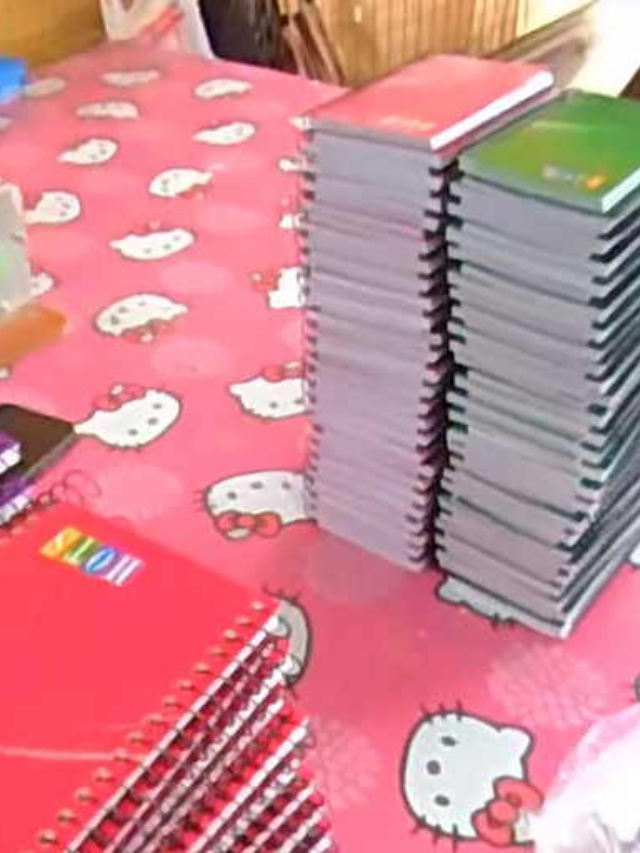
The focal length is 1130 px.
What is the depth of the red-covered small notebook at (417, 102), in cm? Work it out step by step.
Opposite edges: (310, 124), (552, 74)
True size: about 14.0 cm
Size in pixels = sqrt((552 - 310)^2 + (124 - 74)^2) = 247 px
Depth = focal length * true size / size in pixels = 1130 * 14.0 / 247 = 64.0 cm
